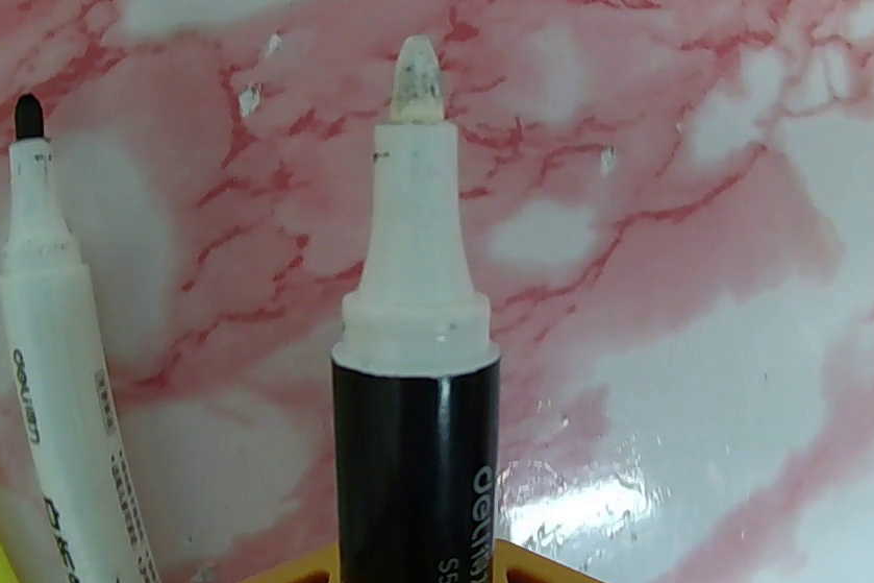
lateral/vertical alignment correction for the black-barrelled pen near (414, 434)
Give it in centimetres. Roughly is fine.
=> right: 0, up: 4
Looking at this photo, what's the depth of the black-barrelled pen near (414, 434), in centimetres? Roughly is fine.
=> 5
